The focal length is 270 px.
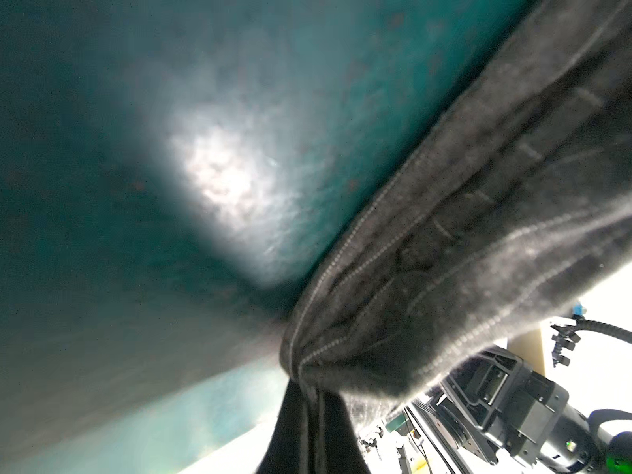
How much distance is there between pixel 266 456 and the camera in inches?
2.42

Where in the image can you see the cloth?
(467, 225)

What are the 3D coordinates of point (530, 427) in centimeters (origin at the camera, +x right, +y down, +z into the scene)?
(16.7, 13.9, 21.5)

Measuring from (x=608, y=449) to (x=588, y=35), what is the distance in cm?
30.4

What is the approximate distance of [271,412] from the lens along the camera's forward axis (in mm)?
160

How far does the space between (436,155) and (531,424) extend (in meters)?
0.264

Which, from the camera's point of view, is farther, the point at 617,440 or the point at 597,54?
the point at 617,440

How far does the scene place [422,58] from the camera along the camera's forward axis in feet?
0.127

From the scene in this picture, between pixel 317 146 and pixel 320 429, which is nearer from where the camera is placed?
pixel 317 146

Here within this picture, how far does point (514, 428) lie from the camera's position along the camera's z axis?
219 mm

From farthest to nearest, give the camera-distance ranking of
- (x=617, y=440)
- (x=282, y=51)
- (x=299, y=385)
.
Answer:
(x=617, y=440) → (x=299, y=385) → (x=282, y=51)

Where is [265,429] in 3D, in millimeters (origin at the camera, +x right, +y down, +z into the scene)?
(-35, 124, 185)

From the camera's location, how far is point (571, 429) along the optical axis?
8.52 inches

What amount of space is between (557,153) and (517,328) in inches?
1.49

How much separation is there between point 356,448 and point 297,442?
0.045 feet

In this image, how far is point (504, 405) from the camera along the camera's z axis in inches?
8.66

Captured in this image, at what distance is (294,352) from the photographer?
7.9 centimetres

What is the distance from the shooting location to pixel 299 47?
3.1cm
